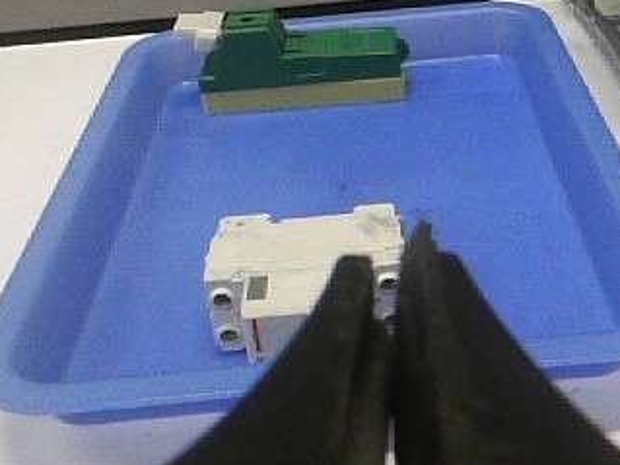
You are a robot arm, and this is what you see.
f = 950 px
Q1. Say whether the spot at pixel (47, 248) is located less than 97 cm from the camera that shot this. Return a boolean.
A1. True

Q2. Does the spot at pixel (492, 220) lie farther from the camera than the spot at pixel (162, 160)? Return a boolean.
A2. False

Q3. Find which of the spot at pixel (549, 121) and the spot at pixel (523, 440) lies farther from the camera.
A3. The spot at pixel (549, 121)

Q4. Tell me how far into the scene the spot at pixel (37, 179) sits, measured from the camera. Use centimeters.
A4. Around 52.9 cm

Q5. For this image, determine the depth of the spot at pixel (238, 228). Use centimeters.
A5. Around 39.3 cm

